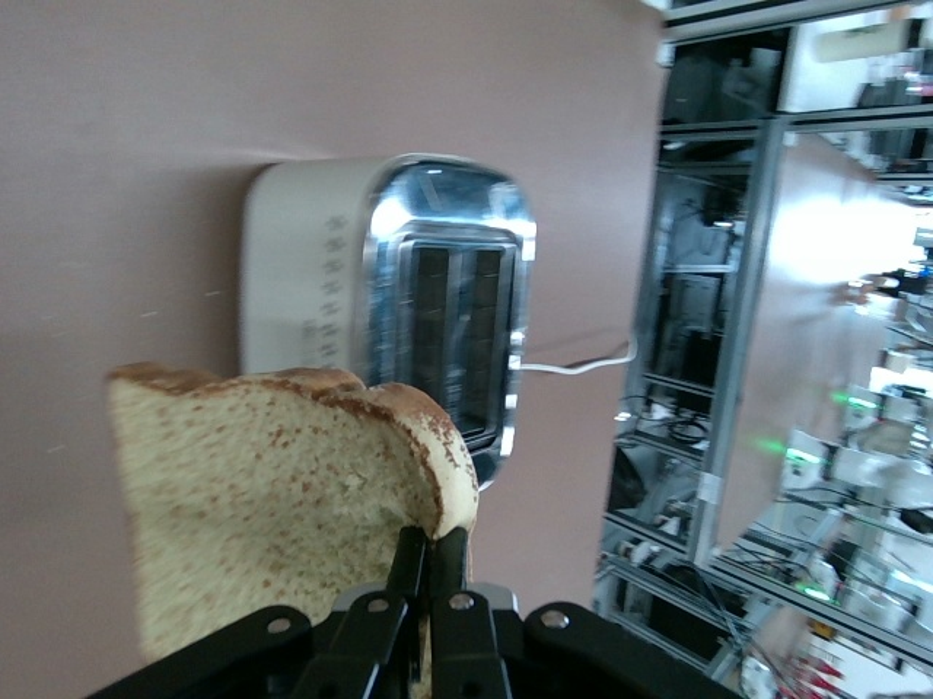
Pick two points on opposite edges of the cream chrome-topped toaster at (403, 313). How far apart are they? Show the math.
Physical size: about 22.0 cm
Opposite edges: (242, 295), (526, 327)
Size in the image = sqrt((526 - 242)^2 + (327 - 295)^2) = 286 px
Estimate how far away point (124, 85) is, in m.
0.368
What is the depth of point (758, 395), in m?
1.595
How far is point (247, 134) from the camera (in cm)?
43.0
